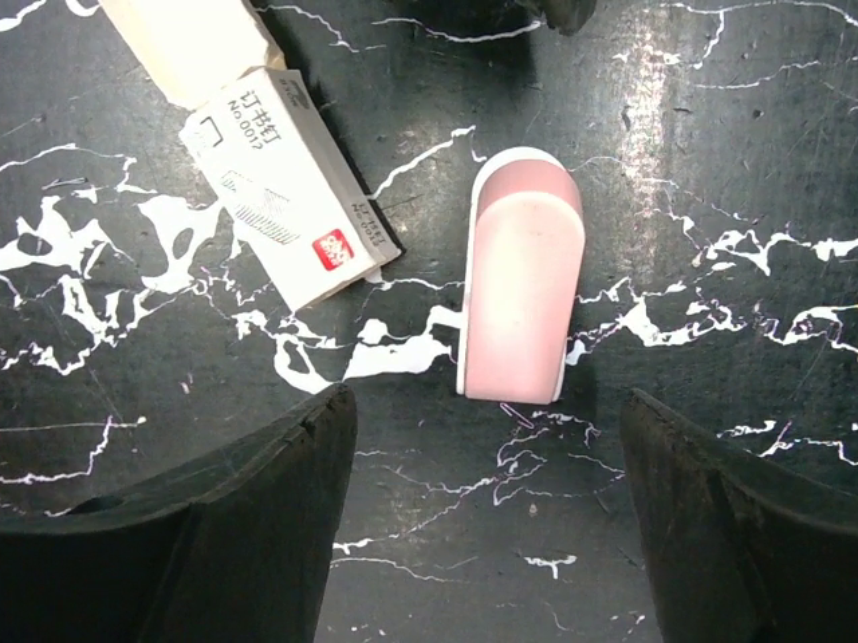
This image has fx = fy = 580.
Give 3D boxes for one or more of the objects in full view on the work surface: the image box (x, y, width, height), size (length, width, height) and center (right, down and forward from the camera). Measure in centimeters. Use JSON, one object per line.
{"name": "pink stapler", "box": [457, 147, 128, 258], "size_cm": [5.7, 2.4, 5.6], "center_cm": [2.1, -1.0, 13.7]}

